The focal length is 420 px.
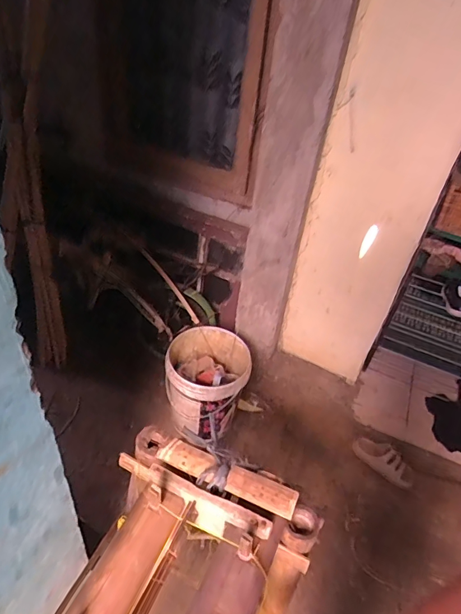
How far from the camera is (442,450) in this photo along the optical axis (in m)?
1.80

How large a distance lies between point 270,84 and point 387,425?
146.8 cm

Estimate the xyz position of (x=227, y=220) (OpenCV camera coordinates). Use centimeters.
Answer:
(-1.0, -34.0, 164.4)

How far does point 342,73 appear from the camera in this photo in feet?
3.98

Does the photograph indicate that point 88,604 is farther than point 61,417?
No

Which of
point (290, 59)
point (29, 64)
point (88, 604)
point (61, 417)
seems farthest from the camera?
point (61, 417)

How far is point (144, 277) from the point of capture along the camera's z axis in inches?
67.83

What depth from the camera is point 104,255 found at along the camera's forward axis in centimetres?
177.4

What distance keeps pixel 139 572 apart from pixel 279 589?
331 mm

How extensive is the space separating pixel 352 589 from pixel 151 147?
1.71m

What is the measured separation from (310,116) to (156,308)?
3.156ft

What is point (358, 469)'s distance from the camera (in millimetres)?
1790

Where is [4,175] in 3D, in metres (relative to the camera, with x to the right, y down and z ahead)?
(-0.900, -0.527, 1.673)

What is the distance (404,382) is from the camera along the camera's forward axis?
80.32 inches

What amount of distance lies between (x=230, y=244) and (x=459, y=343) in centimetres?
119.2

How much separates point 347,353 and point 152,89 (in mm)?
1408

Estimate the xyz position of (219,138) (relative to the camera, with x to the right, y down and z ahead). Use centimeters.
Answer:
(-4.3, -67.1, 166.4)

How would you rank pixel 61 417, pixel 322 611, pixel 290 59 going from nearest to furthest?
1. pixel 290 59
2. pixel 322 611
3. pixel 61 417

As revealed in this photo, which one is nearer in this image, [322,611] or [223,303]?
[322,611]

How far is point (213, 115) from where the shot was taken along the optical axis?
1621 millimetres

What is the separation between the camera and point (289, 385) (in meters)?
1.95

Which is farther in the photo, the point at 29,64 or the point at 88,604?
the point at 29,64

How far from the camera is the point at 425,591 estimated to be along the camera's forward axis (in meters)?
1.40
